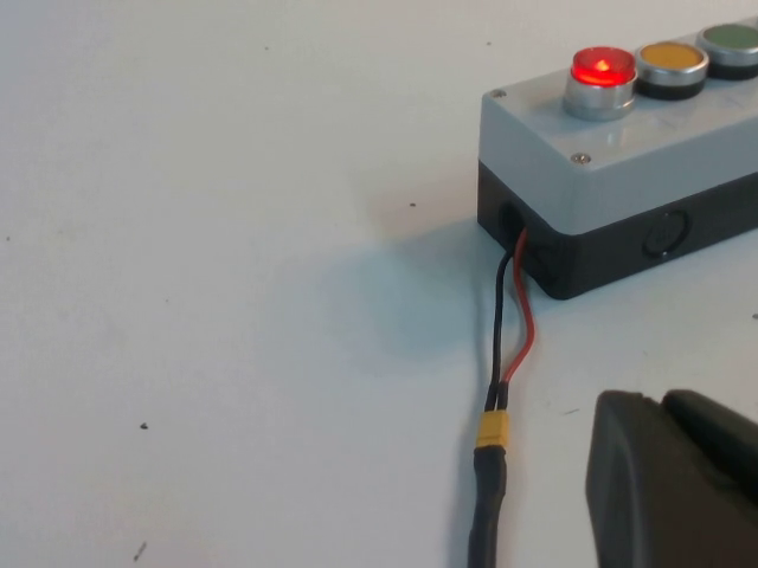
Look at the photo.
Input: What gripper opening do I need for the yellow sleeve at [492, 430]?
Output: 1.0 cm
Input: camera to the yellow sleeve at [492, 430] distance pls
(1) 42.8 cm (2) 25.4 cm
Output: (2) 25.4 cm
